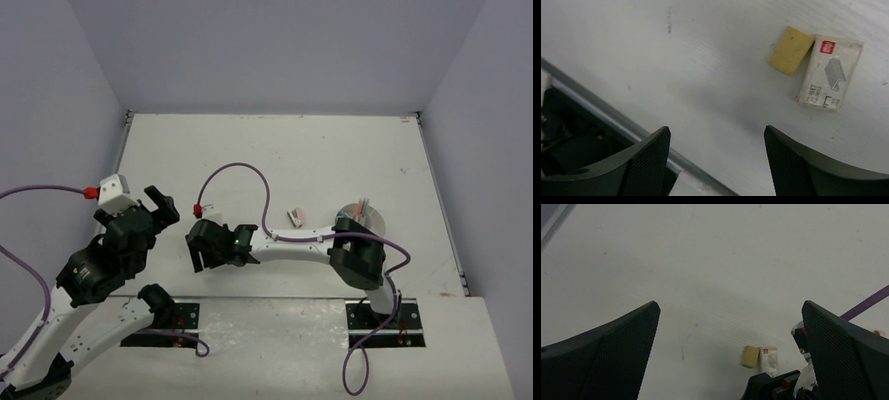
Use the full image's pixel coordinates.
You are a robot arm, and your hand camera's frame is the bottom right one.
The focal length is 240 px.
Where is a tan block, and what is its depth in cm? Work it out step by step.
Pixel: (751, 356)
Opposite edges: (748, 367), (753, 347)
Size in pixels = sqrt((753 - 748)**2 + (367 - 347)**2) = 21 px
True size ~ 3.4 cm
Depth = focal length * true size / size in pixels = 240 * 3.4 / 21 = 38.9 cm
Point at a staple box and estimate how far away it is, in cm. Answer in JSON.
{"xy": [768, 360], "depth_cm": 40.2}
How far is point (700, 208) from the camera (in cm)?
47.5
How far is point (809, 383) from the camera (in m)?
0.237
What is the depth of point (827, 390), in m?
0.108
